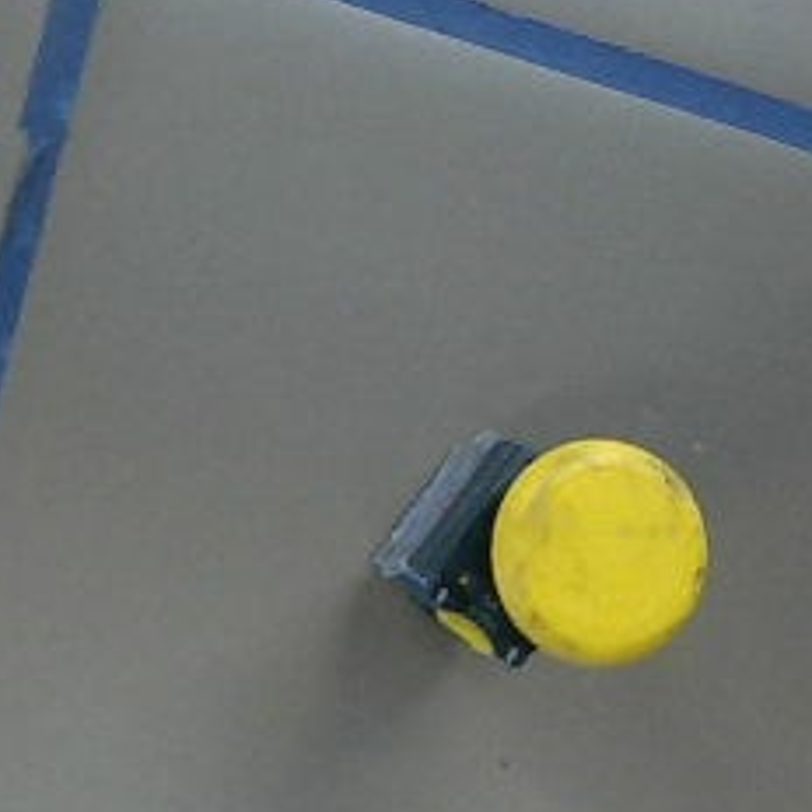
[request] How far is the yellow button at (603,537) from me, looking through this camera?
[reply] 28 cm
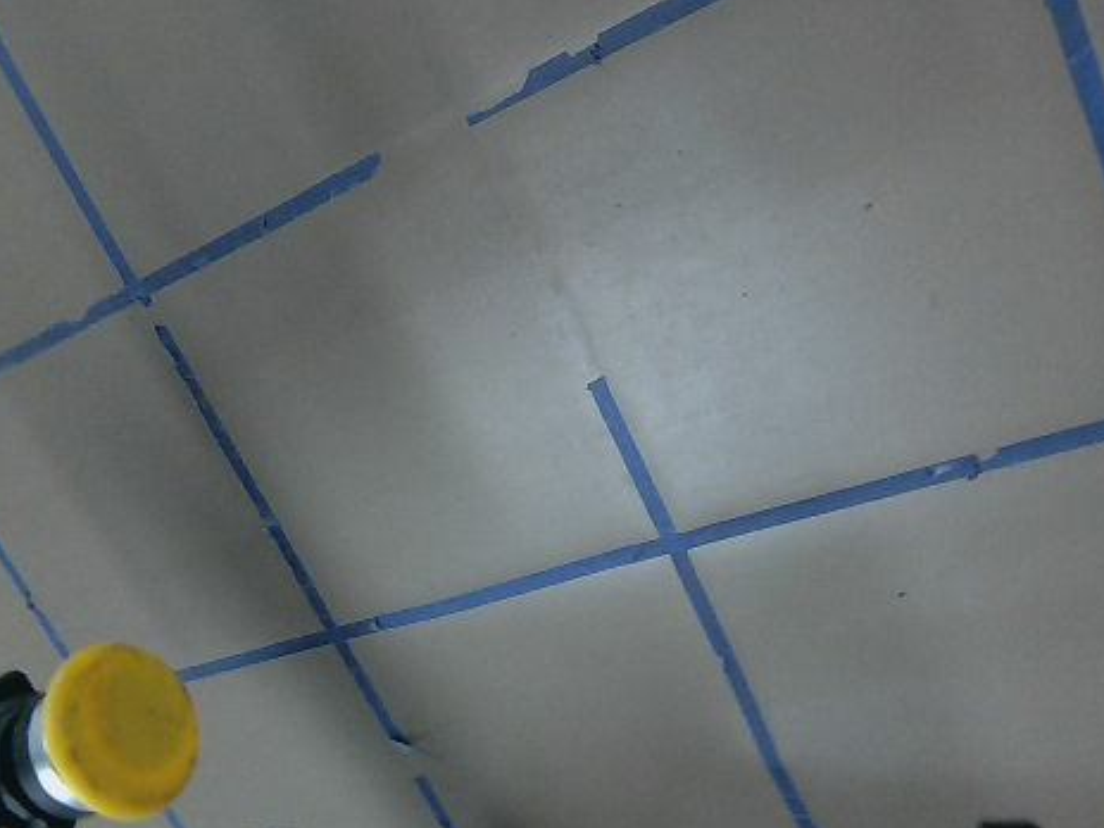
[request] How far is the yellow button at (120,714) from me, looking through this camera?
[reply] 35 cm
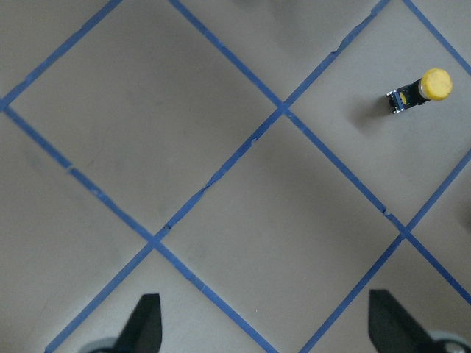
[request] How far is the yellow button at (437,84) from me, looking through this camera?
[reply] 40 cm
